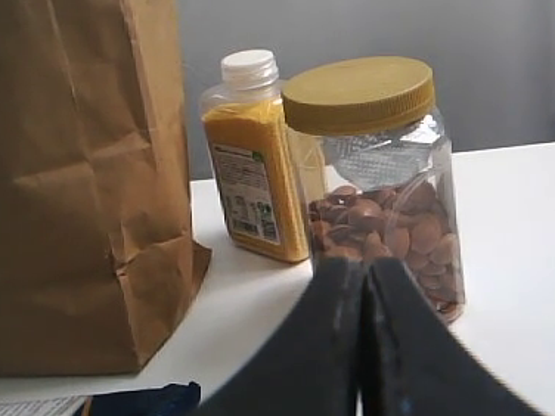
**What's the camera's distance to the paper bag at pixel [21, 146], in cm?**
Close to 43.4 centimeters.

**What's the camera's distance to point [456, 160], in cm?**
Close to 66.5 centimeters.

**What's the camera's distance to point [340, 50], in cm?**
Close to 89.6 centimeters.

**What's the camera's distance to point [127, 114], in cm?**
Close to 45.4 centimeters.

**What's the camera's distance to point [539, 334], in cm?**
Close to 43.4 centimeters.

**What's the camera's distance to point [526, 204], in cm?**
Close to 57.2 centimeters.

